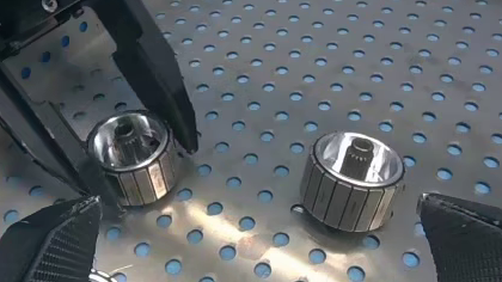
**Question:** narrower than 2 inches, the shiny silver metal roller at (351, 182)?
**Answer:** Yes.

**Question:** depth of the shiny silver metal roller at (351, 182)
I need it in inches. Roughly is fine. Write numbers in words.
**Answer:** Seven inches.

